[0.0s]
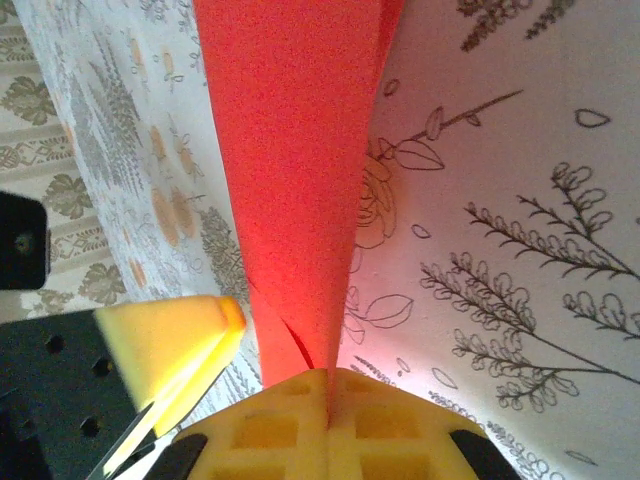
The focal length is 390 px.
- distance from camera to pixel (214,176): 16.2 cm
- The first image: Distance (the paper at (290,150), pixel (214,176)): 7.4 cm
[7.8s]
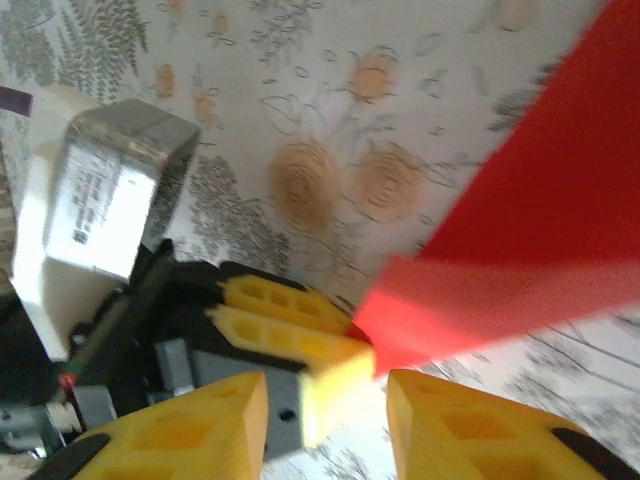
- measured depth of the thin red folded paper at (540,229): 11.2 cm
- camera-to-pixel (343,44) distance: 14.4 cm
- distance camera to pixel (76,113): 9.7 cm
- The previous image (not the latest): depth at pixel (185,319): 13.4 cm
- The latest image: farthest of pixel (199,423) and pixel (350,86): pixel (350,86)
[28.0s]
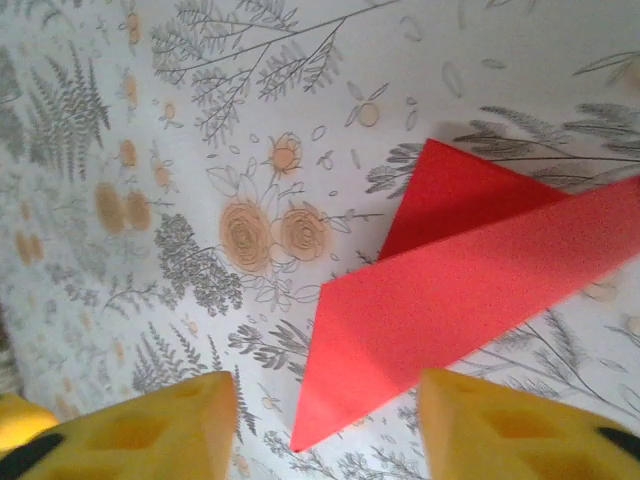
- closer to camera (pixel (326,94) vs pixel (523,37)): pixel (523,37)
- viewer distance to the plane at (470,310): 13.2 cm
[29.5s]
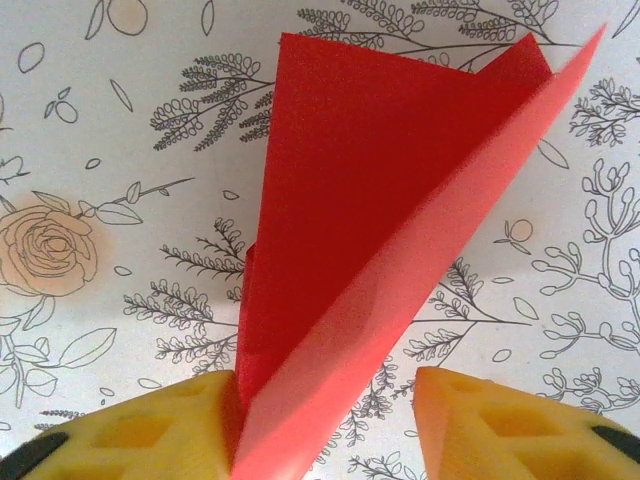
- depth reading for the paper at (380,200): 9.9 cm
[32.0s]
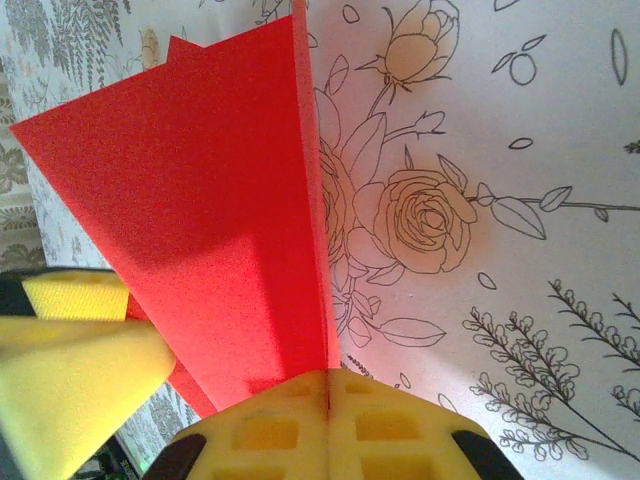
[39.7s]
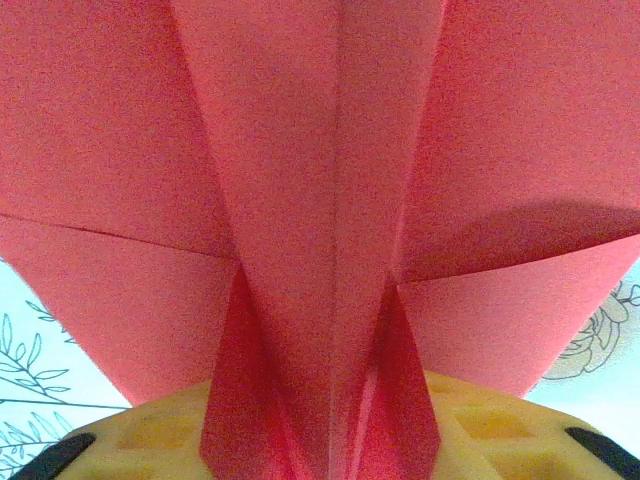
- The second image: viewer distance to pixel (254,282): 16.2 cm
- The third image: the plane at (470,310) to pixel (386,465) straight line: 11.1 cm
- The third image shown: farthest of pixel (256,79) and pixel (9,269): pixel (9,269)
